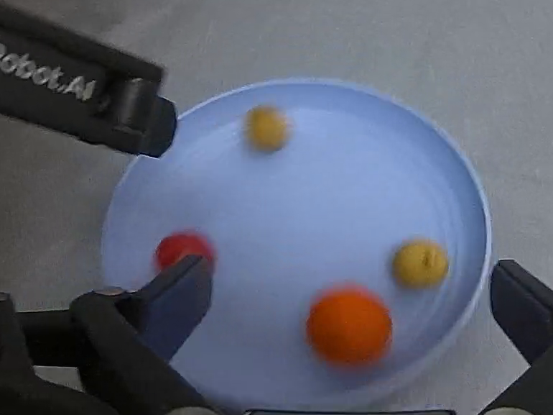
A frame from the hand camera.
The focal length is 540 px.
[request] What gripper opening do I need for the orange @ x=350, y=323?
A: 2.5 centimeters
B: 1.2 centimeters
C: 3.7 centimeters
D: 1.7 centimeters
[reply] C
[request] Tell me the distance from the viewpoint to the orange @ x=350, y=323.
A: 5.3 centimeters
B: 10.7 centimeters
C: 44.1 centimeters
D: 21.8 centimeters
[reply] D
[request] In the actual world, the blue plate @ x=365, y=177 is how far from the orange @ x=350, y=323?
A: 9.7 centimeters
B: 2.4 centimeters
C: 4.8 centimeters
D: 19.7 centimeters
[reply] A
